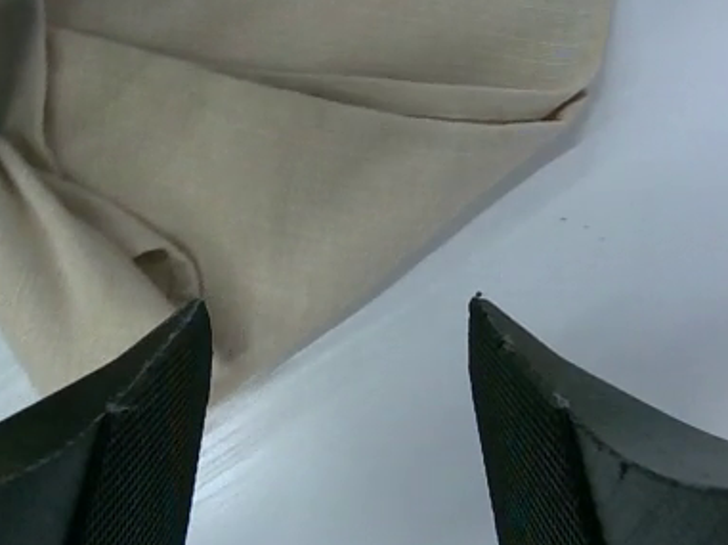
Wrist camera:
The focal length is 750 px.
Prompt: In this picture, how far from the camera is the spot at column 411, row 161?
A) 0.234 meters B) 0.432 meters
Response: A)

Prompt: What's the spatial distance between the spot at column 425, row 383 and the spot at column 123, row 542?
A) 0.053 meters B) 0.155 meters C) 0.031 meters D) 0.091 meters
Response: B)

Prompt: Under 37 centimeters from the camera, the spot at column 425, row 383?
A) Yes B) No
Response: A)

